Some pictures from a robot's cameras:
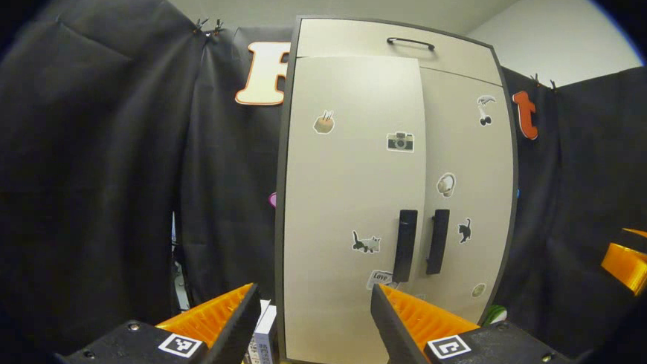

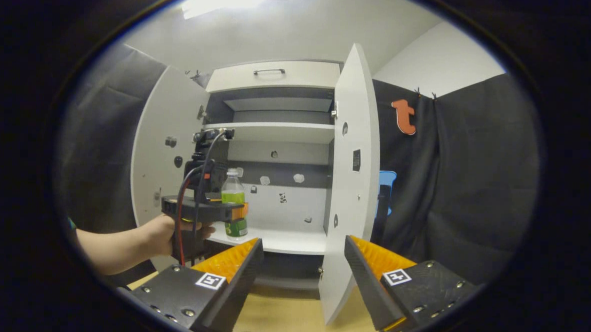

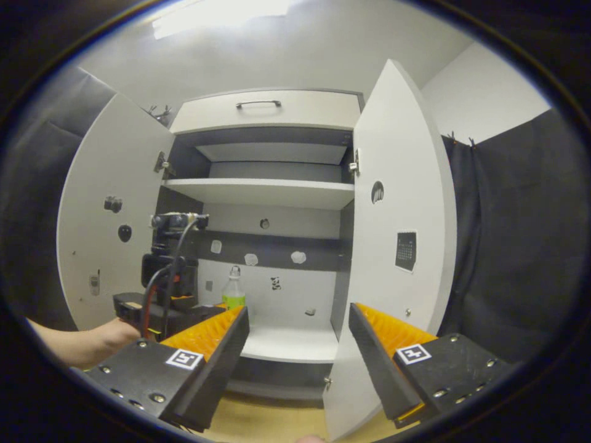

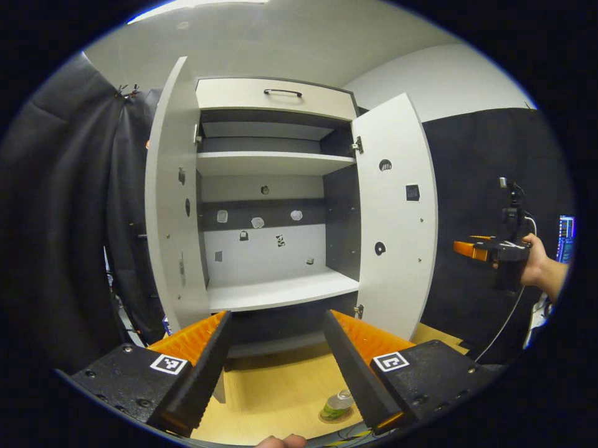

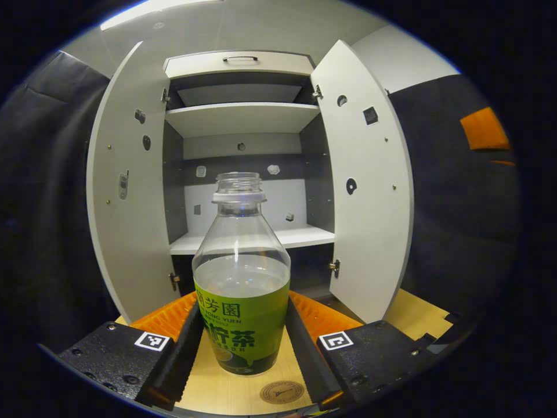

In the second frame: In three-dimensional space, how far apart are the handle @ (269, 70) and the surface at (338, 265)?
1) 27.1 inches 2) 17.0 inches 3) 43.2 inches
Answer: 1)
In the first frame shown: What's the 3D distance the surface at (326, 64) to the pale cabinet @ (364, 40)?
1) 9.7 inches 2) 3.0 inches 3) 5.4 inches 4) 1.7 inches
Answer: 3)
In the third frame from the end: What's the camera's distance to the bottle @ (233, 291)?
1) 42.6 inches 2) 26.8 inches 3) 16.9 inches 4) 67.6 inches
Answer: 3)
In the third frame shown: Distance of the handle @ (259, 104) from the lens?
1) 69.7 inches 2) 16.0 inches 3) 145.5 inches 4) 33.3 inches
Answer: 2)
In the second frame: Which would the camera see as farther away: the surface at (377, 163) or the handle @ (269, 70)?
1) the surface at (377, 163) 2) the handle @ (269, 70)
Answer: 2)
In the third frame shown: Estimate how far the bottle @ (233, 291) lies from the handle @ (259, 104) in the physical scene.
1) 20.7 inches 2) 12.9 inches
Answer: 1)
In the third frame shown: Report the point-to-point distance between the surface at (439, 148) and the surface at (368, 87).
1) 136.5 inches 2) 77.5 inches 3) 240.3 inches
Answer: 2)
